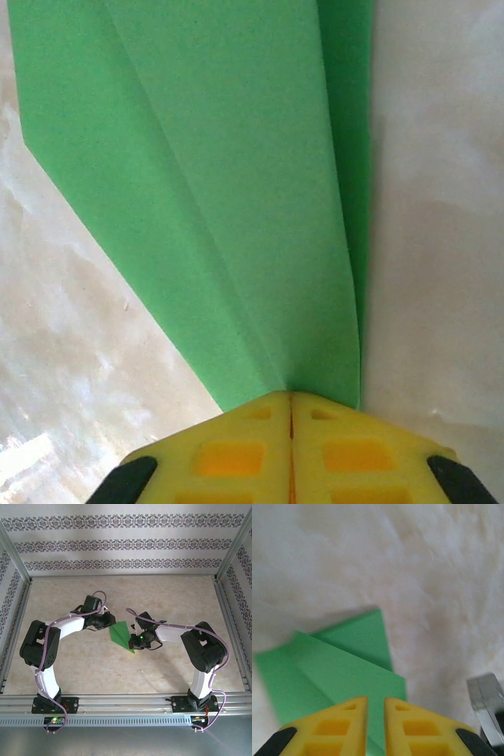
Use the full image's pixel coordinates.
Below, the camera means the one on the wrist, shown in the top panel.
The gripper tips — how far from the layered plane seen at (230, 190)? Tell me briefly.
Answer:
Estimated at 52 mm.
